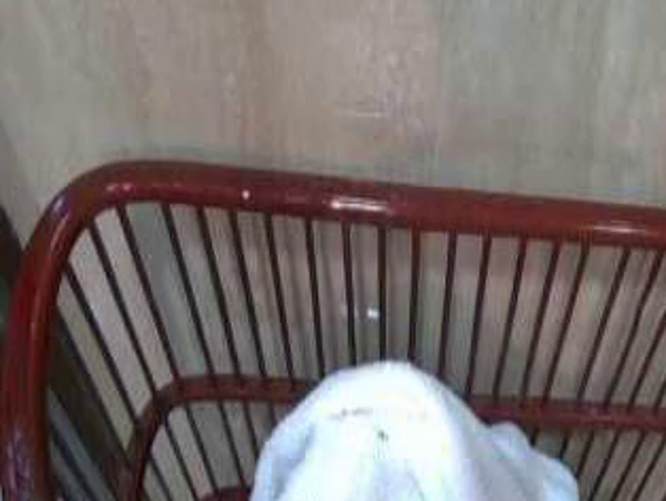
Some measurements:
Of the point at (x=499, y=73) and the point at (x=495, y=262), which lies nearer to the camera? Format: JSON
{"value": "point at (x=499, y=73)"}
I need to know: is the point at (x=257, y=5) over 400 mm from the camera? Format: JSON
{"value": false}
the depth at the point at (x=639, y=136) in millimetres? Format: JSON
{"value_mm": 305}
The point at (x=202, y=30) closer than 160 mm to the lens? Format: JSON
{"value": false}
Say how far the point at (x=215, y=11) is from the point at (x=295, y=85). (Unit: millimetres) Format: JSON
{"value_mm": 41}
